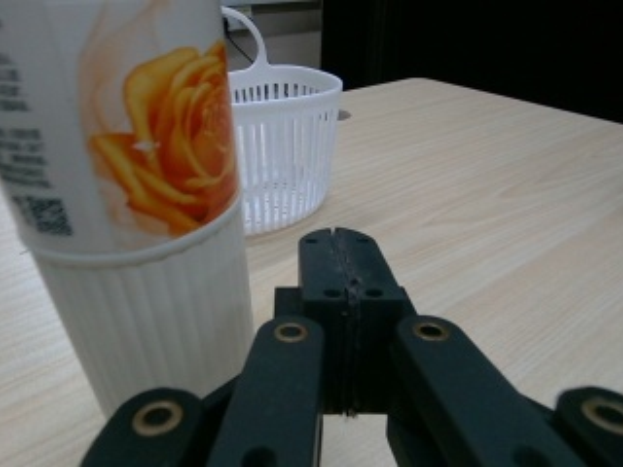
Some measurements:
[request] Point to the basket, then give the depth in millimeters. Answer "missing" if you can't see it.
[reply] (283, 146), 278 mm
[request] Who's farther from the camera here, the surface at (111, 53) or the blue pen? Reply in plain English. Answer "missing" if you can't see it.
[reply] missing
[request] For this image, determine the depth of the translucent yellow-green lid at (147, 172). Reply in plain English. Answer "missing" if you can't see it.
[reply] missing
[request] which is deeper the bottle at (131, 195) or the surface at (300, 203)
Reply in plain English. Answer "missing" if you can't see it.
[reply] The surface at (300, 203) is more distant.
